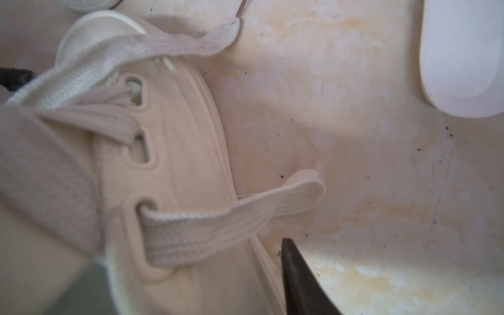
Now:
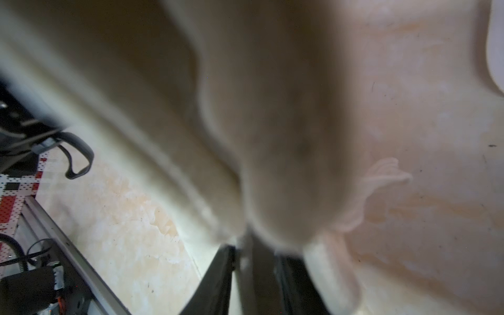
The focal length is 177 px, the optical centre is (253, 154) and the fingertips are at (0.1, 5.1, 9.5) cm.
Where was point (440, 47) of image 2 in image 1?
[380, 49]
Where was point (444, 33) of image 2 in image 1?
[383, 34]
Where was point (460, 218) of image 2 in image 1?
[398, 218]
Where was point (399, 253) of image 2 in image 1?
[353, 259]
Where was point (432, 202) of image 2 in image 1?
[377, 206]
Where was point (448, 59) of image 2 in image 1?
[387, 63]
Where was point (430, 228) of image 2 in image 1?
[376, 231]
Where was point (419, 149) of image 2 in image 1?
[366, 155]
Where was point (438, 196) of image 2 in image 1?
[381, 200]
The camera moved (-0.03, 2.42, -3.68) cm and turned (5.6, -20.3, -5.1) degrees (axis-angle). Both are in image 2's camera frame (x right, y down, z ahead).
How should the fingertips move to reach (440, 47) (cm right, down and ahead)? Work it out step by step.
In image 1: (380, 49)
Lens distortion: small
Corrected for the turn = (380, 49) rotated by (-5.6, 20.3, 5.1) degrees = (514, 50)
Disparity in x = 514 − 440 = 74 px
Pixels from centre = 514 − 253 = 261 px
Depth = (focal length × move right − pixels from centre × move ahead) ÷ disparity = (177 × (-0.03) − 261 × (-3.68)) ÷ 74 = (-5.31 − (-960.48)) ÷ 74 = 955.17 ÷ 74 = 12.9 cm
Right of the camera ≈ 13.7 cm
Down from the camera ≈ -7.3 cm
Offset = (right, down, depth) − fingertips = (13.7, -7.3, 12.9) − (0.1, 5.1, 9.5) = (13.6, -12.4, 3.4) cm
Is that point where the fingertips would close? no
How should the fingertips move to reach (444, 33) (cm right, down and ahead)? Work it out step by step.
In image 1: (383, 34)
Lens distortion: small
Corrected for the turn = (383, 34) rotated by (-5.6, 20.3, 5.1) degrees = (519, 30)
Disparity in x = 519 − 444 = 75 px
Pixels from centre = 519 − 253 = 266 px
Depth = (focal length × move right − pixels from centre × move ahead) ÷ disparity = (177 × (-0.03) − 266 × (-3.68)) ÷ 75 = (-5.31 − (-978.88)) ÷ 75 = 973.57 ÷ 75 = 13.0 cm
Right of the camera ≈ 14.1 cm
Down from the camera ≈ -8.4 cm
Offset = (right, down, depth) − fingertips = (14.1, -8.4, 13.0) − (0.1, 5.1, 9.5) = (14.0, -13.5, 3.5) cm
Is that point where the fingertips would close? no
